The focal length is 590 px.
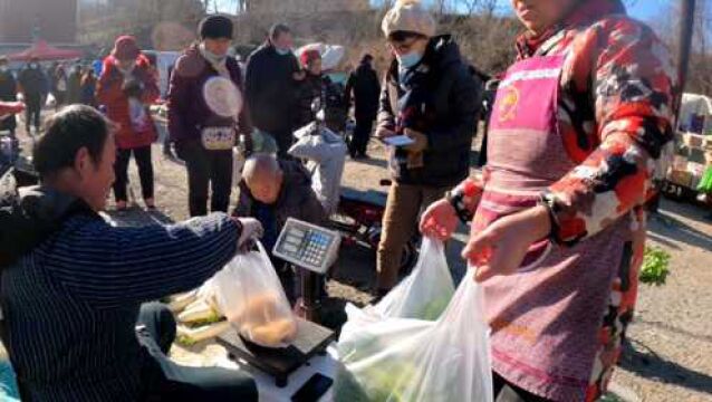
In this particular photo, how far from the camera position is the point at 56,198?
5.11 ft

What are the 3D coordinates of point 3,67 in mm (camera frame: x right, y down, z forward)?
(-5789, -2193, 9758)

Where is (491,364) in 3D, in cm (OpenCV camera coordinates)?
(34, 41, 150)

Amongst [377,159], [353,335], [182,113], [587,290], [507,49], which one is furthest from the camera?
[507,49]

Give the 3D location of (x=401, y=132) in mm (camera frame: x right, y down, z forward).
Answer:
(271, -411, 3555)

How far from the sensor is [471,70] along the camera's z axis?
3.75 meters

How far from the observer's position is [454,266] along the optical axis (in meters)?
4.94

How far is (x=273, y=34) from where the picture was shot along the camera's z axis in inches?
231

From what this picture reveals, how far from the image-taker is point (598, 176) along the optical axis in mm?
1080

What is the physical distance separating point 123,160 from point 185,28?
102 ft

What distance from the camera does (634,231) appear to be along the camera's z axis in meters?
1.31

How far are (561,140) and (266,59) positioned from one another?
482 centimetres

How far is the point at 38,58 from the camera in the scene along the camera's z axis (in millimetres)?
18828

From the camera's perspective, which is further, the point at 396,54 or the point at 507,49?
the point at 507,49

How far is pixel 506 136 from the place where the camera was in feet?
4.76

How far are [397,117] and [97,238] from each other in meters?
2.37

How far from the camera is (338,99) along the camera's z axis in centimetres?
996

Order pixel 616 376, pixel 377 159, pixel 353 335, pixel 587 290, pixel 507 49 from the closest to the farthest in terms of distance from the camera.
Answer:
pixel 587 290 < pixel 353 335 < pixel 616 376 < pixel 377 159 < pixel 507 49

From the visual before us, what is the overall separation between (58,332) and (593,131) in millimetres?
1409

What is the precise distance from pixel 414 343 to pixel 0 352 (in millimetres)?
2336

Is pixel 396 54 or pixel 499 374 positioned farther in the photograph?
pixel 396 54

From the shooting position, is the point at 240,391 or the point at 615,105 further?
the point at 240,391

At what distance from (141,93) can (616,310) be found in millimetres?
5229
